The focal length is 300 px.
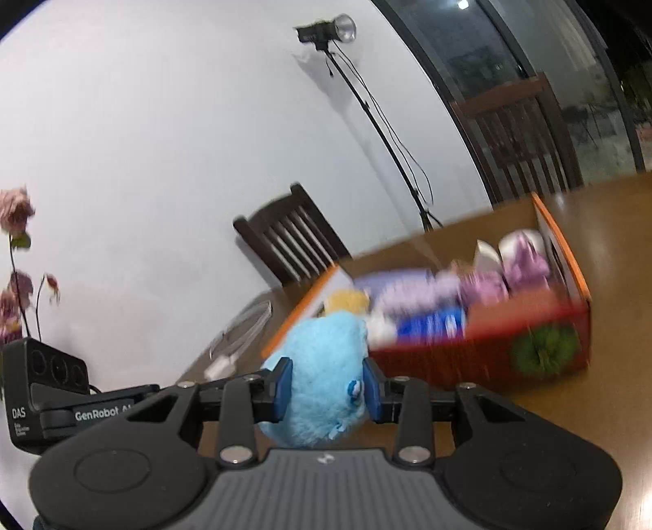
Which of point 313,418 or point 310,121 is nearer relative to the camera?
point 313,418

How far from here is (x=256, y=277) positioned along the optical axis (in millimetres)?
958

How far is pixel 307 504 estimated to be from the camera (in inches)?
1.64

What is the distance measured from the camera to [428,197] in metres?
1.75

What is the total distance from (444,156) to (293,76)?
100.5 centimetres

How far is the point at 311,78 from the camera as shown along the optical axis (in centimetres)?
153.5

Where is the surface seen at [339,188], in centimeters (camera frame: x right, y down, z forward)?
(6.0, -52.8, 145.6)

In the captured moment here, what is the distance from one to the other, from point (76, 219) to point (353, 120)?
1.64 meters

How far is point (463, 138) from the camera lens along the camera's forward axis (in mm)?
1481

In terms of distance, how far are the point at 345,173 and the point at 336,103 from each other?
1.814 ft

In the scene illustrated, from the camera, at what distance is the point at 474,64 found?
1.23 m

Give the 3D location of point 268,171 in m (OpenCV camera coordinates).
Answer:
(-0.229, -0.481, 1.100)

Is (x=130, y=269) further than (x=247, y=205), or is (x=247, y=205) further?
(x=247, y=205)

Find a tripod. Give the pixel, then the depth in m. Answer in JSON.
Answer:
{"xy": [371, 118], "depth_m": 1.434}

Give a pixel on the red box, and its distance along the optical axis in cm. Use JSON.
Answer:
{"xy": [468, 359], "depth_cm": 20.3}

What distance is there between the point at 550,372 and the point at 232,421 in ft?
0.73

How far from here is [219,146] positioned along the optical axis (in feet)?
3.05

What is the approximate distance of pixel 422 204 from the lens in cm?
177.9

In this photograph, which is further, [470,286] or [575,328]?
[470,286]
